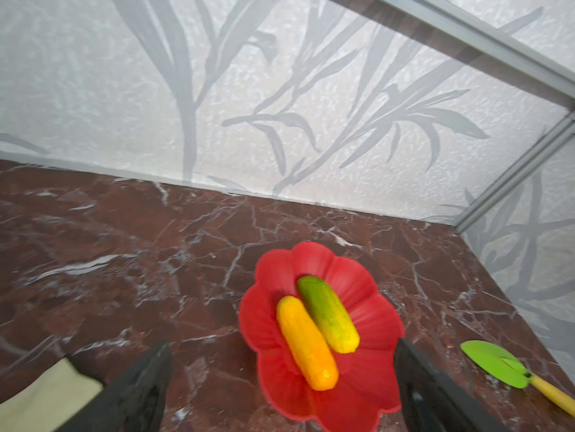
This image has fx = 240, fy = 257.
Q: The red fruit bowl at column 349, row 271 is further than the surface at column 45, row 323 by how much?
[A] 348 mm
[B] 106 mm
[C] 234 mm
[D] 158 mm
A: [D] 158 mm
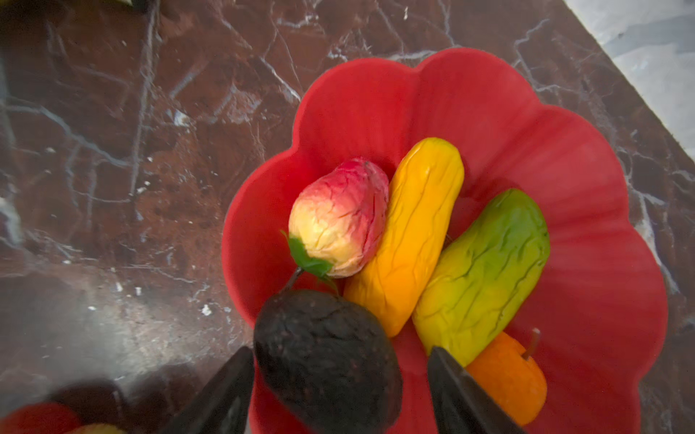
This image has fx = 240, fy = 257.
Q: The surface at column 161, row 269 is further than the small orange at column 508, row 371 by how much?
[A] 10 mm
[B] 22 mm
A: [B] 22 mm
